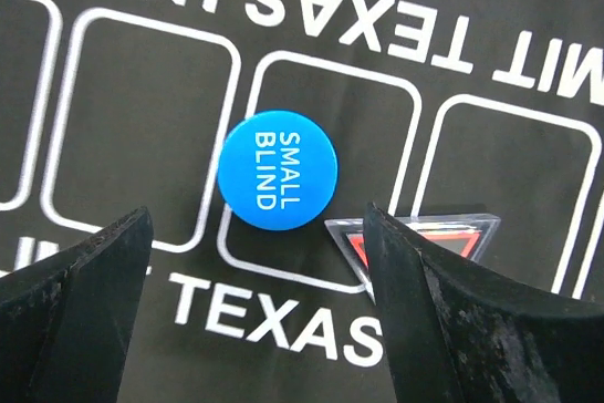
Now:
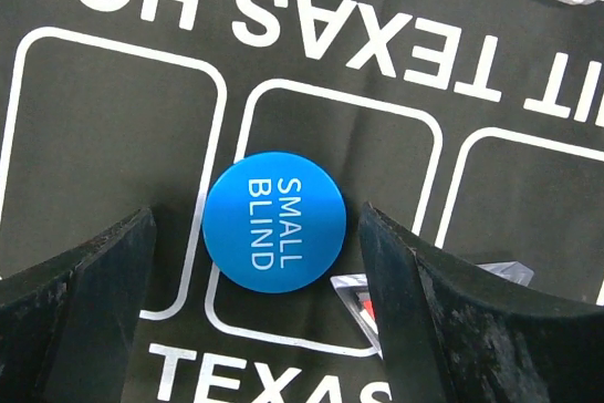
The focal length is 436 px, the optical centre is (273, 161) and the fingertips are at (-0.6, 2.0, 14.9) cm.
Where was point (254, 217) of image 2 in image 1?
[260, 164]
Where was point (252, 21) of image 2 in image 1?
[262, 5]
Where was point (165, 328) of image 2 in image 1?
[184, 259]
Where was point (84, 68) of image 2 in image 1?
[128, 41]
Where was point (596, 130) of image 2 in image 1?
[558, 98]
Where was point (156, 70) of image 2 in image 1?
[184, 44]
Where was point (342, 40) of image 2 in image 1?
[336, 20]
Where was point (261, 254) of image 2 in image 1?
[265, 196]
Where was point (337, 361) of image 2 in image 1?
[330, 296]
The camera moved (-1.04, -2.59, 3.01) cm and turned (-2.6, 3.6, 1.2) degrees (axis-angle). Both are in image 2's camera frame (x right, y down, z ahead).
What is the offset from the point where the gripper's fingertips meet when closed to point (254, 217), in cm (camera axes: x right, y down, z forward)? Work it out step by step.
Same point in image 1: (260, 164)
Lens distortion: small
With the camera's turn undone = (260, 164) rotated by (2.6, -3.6, -1.2) degrees = (232, 145)
Parallax in y = 145 - 217 = -72 px
Pixels from centre = 145 - 161 = -16 px
Depth = (focal length * move down - pixels from centre * move ahead) / parallax = (436 * (-2.59) - (-16) * 3.01) / (-72) = (-1129.24 - (-48.16)) / (-72) = -1081.08 / (-72) = 15.0 cm
Right of the camera = (x - centre x) * depth / focal length = (254 - 273) * 15.0 / 436 = -0.7 cm
Down from the camera = (y - centre y) * depth / focal length = (217 - 161) * 15.0 / 436 = 1.9 cm
From the fingertips = (right, down, depth) - fingertips = (-0.7, 1.9, 15.0) - (-0.6, 2.0, 14.9) = (-0.1, -0.1, 0.1) cm
Would the fingertips close on that exact spot? yes
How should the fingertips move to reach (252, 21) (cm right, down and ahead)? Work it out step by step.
Same point in image 1: (262, 5)
Lens distortion: small
With the camera's turn undone = (262, 5) rotated by (2.6, -3.6, -1.2) degrees = (231, -18)
Parallax in y = -18 - 21 = -39 px
Pixels from centre = -18 - 161 = -179 px
Depth = (focal length * move down - pixels from centre * move ahead) / parallax = (436 * (-2.59) - (-179) * 3.01) / (-39) = (-1129.24 - (-538.79)) / (-39) = -590.45 / (-39) = 15.1 cm
Right of the camera = (x - centre x) * depth / focal length = (252 - 273) * 15.1 / 436 = -0.7 cm
Down from the camera = (y - centre y) * depth / focal length = (21 - 161) * 15.1 / 436 = -4.8 cm
From the fingertips = (right, down, depth) - fingertips = (-0.7, -4.8, 15.1) - (-0.6, 2.0, 14.9) = (-0.1, -6.8, 0.2) cm
Would the fingertips close on that exact spot? no
